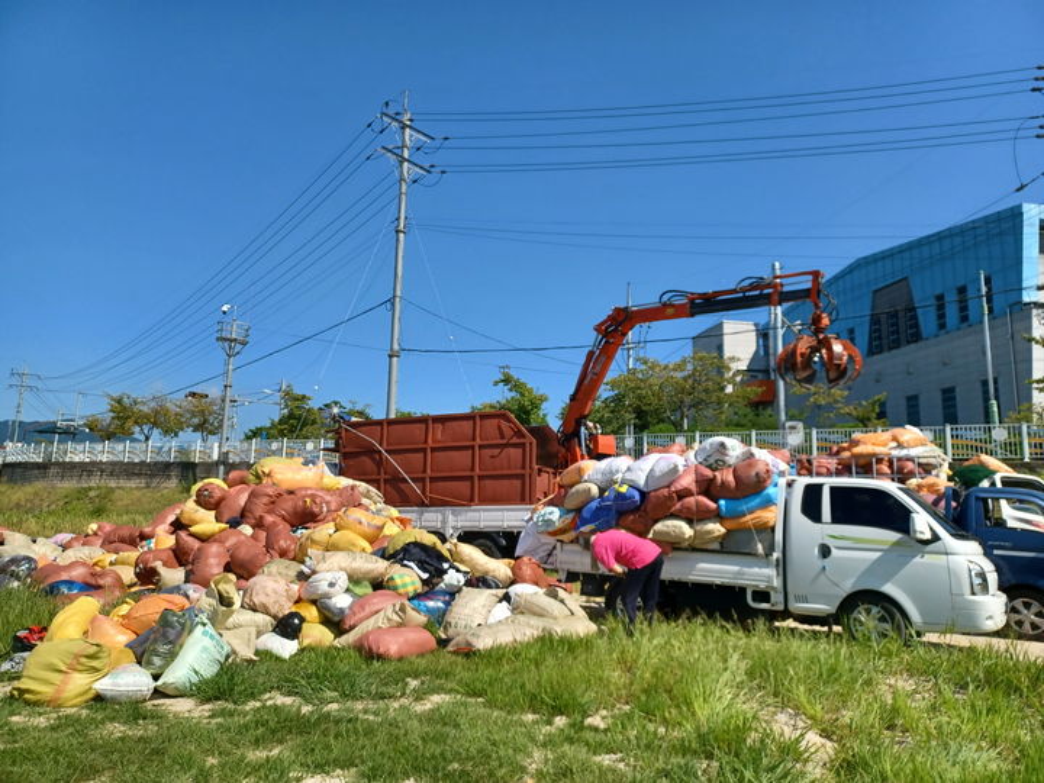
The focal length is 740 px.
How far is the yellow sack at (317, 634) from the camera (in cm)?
679.3
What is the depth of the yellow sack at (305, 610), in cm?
720.7
